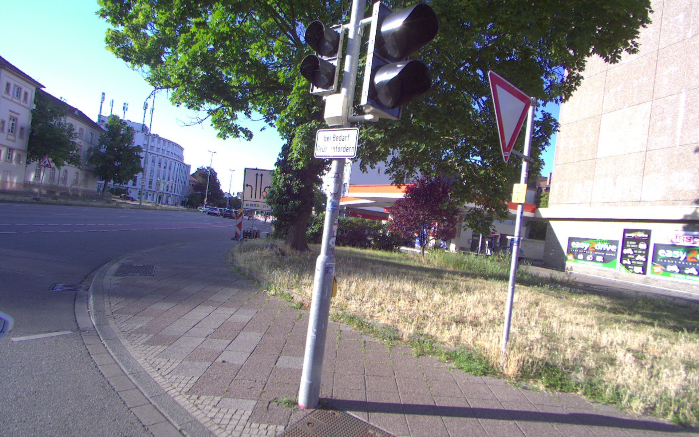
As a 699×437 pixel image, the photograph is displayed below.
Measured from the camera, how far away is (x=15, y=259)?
23.9 ft

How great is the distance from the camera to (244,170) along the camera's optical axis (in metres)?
17.9

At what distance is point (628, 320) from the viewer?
712 centimetres

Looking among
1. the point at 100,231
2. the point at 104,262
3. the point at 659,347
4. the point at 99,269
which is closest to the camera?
the point at 659,347

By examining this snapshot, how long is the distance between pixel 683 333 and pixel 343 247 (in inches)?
512

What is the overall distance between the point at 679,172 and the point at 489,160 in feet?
55.4

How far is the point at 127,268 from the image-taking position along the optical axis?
739 centimetres

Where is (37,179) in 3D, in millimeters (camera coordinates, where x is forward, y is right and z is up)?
(52962, -46219, 6892)

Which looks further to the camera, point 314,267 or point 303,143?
point 314,267

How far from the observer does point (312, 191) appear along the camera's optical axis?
11.6 m

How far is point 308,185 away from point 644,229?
19389 mm

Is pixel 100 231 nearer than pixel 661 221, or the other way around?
pixel 100 231

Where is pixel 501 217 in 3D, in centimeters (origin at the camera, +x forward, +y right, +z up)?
(903, 377, 26)

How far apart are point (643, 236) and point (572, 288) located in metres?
11.8

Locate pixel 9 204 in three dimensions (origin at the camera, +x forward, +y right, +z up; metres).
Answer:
(19.92, -18.95, 1.30)

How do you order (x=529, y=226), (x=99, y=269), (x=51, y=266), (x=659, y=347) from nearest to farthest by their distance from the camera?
(x=659, y=347) < (x=51, y=266) < (x=99, y=269) < (x=529, y=226)

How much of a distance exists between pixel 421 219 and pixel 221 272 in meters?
10.0

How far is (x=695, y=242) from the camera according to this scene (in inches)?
689

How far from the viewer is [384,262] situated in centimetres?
1278

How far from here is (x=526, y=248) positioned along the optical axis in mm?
43042

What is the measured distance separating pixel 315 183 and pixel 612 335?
27.4ft

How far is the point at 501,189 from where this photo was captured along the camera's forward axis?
8709 mm

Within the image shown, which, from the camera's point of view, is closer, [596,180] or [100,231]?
[100,231]
